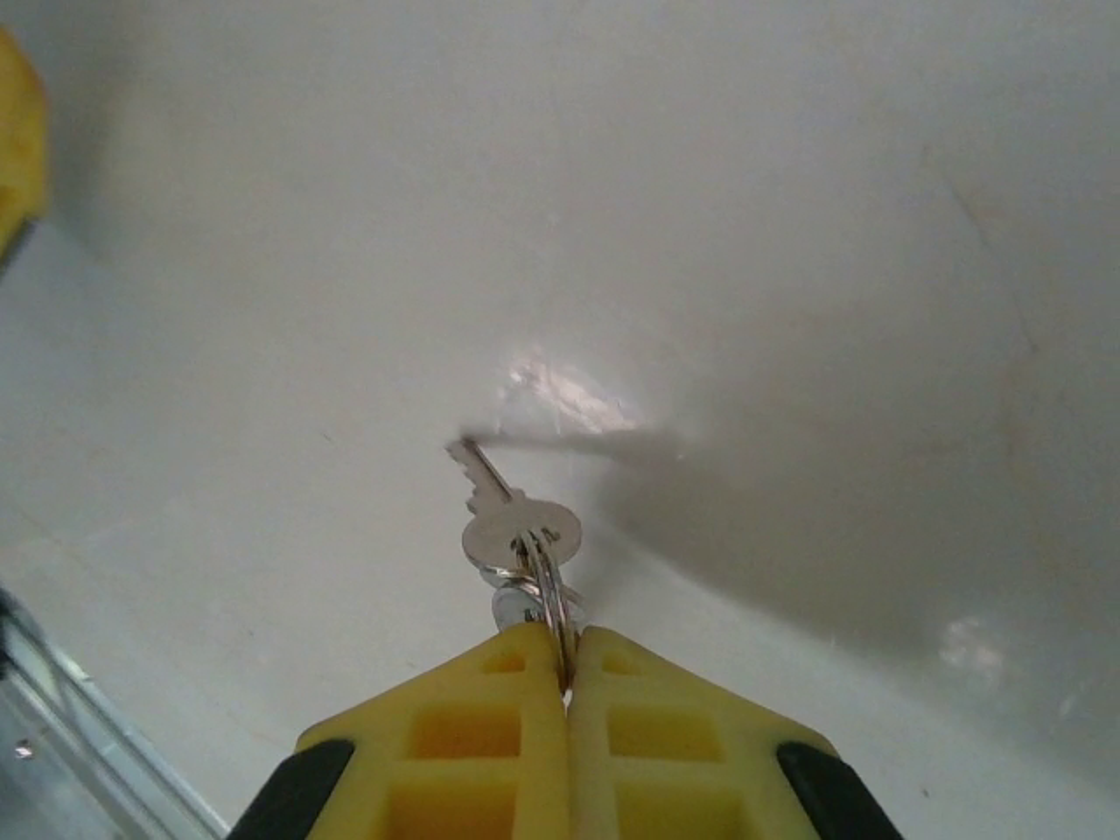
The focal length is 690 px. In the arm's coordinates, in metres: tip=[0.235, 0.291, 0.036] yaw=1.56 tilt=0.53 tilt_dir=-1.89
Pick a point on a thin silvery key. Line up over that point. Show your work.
Thin silvery key: at (518, 525)
Spot straight below the gripper: (637, 584)
Gap right in the image ~ -0.015 m
Gap up in the image ~ 0.012 m
Image right, in the arm's axes = (cos(yaw), sin(yaw)) = (cos(1.56), sin(1.56)) = (0.011, 1.000)
Image up, in the arm's axes = (-sin(yaw), cos(yaw)) = (-1.000, 0.011)
Move = gap right * image right + gap up * image up = -0.015 * (0.011, 1.000) + 0.012 * (-1.000, 0.011) = (-0.012, -0.015) m
Target = tip + move = (0.235, 0.291) + (-0.012, -0.015) = (0.223, 0.276) m
Length of the move = sqrt((-0.012)**2 + (-0.015)**2) = 0.019 m
Lined up before the move (within 0.02 m)? 0.019 < 0.02, so yes
